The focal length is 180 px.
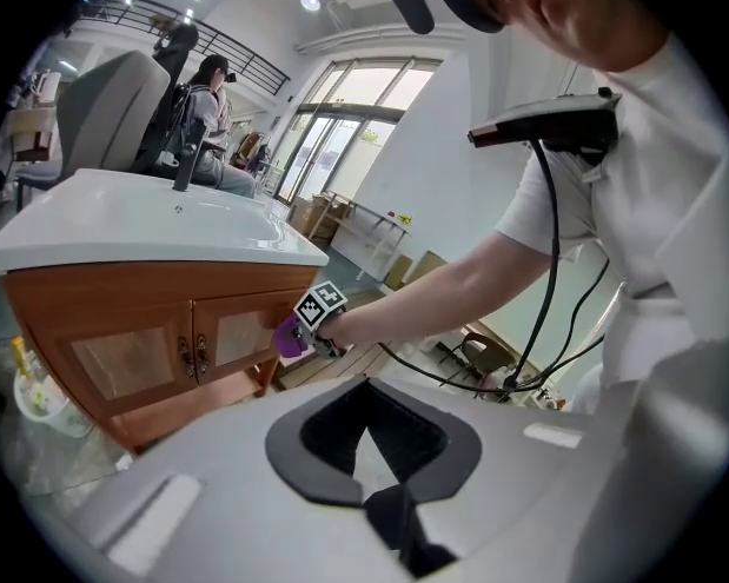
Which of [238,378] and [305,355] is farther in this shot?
[305,355]

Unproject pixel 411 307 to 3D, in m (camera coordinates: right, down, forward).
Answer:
(0.080, 0.028, 0.296)

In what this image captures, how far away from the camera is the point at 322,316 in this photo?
35.0 centimetres

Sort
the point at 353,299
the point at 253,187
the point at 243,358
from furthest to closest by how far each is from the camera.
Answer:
1. the point at 353,299
2. the point at 253,187
3. the point at 243,358

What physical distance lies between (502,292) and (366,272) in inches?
92.75

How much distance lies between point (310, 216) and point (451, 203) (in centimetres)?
196.3

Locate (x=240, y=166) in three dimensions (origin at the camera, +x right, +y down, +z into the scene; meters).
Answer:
(-3.581, -3.615, 3.895)

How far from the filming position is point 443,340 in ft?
7.62

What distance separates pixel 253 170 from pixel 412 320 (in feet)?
18.94

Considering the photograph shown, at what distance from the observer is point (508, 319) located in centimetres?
206.3

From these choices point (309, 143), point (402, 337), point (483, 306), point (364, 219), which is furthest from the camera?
point (309, 143)

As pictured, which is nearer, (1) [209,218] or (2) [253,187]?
(1) [209,218]

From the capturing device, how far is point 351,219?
8.966 ft

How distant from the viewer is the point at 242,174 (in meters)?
1.01

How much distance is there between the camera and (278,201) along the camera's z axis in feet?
12.88

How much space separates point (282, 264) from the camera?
0.35 meters

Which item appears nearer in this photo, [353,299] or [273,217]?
[273,217]

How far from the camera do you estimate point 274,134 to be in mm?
3758

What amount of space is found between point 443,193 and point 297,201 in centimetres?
210.6

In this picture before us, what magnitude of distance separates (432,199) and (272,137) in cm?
494.3

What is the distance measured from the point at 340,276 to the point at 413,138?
251.4 cm

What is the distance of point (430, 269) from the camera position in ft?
7.81

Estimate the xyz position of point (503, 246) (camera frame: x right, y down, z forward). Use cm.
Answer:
(20.9, -6.7, 22.3)
